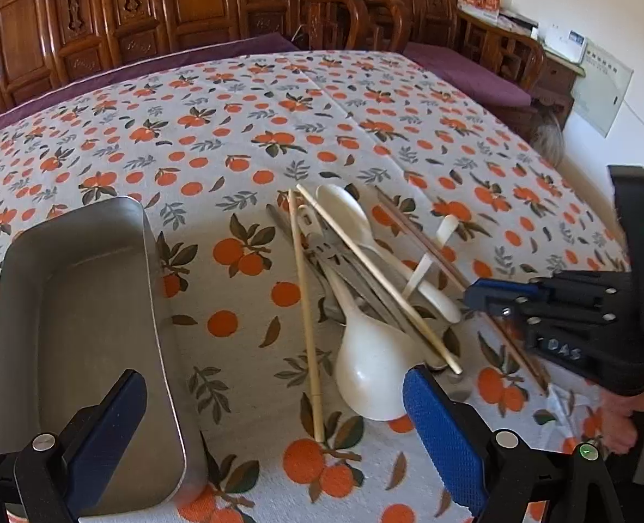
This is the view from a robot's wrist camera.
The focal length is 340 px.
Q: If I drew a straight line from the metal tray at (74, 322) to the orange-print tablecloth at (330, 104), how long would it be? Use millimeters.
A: Somewhere around 413 millimeters.
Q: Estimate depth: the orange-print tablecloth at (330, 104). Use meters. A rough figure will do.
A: Approximately 0.44 meters.
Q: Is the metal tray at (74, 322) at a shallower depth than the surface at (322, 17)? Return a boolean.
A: true
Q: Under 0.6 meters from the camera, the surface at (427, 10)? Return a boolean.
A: false
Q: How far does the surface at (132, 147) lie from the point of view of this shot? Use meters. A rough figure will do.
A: I'd say 0.34 meters.
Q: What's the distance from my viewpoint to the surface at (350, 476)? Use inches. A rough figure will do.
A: About 6 inches.
